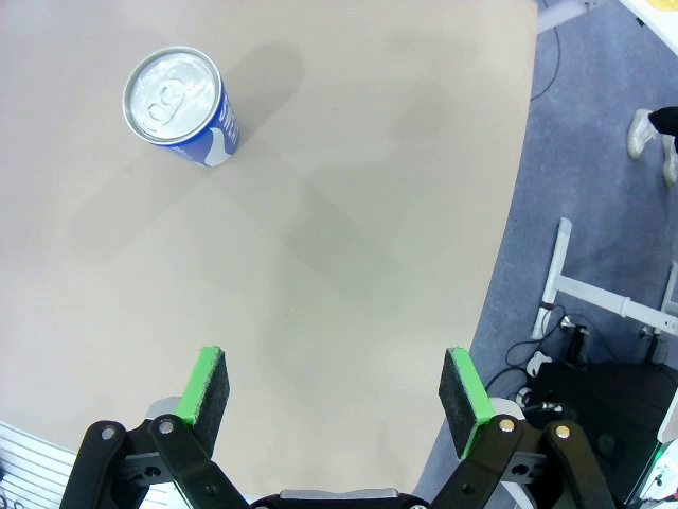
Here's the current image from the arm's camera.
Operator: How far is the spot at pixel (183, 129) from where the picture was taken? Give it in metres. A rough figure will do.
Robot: About 0.18 m from the camera.
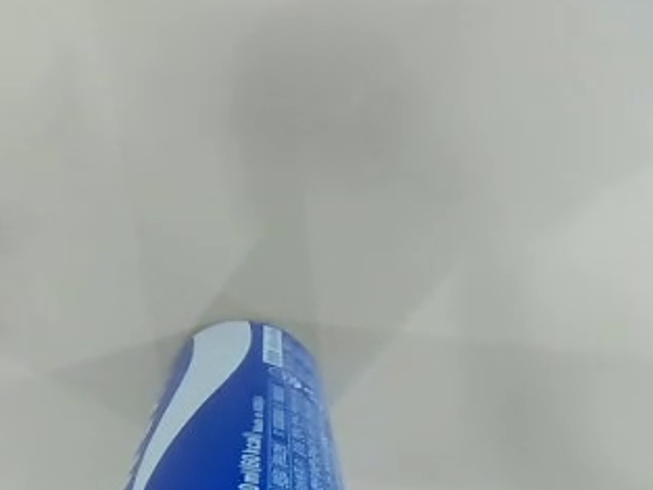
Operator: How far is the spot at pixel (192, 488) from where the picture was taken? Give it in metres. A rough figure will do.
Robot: About 0.12 m from the camera.
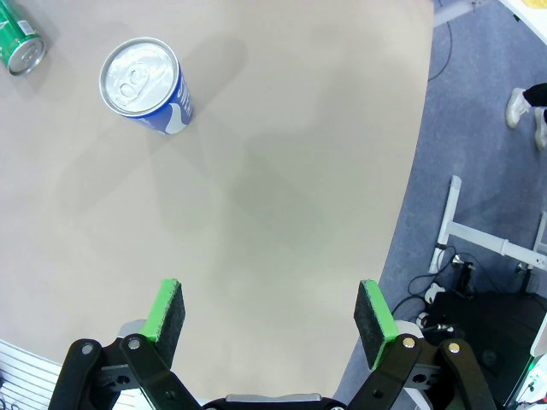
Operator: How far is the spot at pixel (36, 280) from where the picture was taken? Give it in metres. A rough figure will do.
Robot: About 0.29 m from the camera.
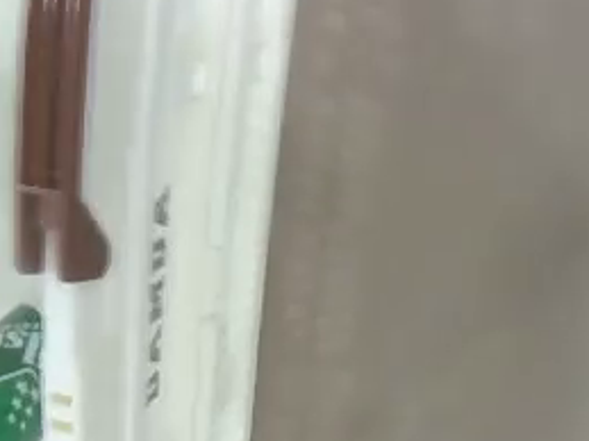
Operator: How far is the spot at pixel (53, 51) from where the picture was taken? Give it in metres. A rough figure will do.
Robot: About 0.16 m from the camera.
